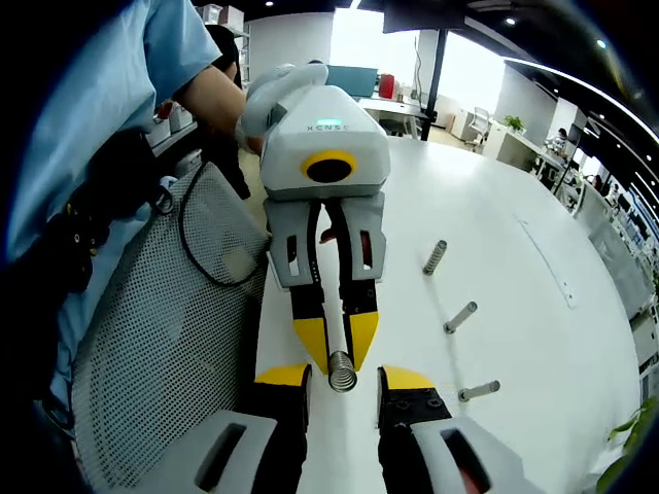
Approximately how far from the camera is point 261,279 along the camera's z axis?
0.303m

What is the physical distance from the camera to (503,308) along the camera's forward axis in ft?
0.844

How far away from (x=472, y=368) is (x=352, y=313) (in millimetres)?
187

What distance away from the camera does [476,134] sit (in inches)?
121.16

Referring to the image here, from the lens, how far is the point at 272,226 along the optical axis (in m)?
0.142

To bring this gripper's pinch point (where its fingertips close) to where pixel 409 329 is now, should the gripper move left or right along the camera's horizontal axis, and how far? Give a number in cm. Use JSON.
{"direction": "right", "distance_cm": 7.9}

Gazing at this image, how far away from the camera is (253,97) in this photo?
0.079 metres

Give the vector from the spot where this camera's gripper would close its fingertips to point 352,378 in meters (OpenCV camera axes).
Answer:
(0.006, 0.015, 0.004)

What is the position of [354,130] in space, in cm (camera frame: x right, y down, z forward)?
(0.7, -5.6, 8.2)

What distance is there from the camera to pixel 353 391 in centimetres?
19.1

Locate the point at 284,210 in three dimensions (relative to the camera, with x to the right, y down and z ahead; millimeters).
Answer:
(-36, -34, 142)

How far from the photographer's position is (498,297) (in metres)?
0.269

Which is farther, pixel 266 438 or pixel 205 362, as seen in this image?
pixel 205 362

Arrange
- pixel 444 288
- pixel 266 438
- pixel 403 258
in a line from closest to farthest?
pixel 266 438 → pixel 444 288 → pixel 403 258

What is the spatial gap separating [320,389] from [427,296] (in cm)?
17.5

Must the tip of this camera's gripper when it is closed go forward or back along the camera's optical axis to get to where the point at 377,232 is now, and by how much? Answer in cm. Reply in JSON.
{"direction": "forward", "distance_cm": 2.1}

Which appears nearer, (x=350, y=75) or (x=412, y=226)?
(x=412, y=226)

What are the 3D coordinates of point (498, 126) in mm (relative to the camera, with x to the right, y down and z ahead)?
(2543, -2143, 2251)

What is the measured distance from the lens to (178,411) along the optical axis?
124mm

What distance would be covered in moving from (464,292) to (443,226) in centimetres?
14.1

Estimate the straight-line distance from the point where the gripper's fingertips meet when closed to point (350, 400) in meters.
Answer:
0.097

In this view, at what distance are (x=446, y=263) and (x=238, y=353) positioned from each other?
0.313 m

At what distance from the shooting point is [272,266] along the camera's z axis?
0.143 meters

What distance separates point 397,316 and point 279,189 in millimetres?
198

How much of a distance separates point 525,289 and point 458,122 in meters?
4.507

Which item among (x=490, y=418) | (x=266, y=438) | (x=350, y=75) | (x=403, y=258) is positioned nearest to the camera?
(x=266, y=438)

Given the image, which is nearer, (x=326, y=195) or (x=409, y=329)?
(x=326, y=195)
